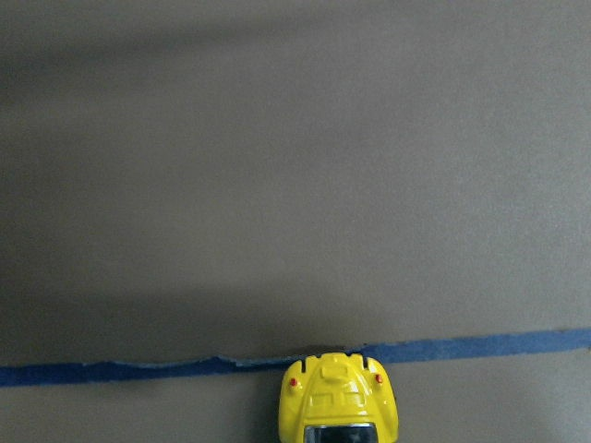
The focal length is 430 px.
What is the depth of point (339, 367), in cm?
16.3
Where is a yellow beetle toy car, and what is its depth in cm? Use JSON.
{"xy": [337, 396], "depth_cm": 15.7}
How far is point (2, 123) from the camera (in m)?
0.170
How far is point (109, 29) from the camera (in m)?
0.163
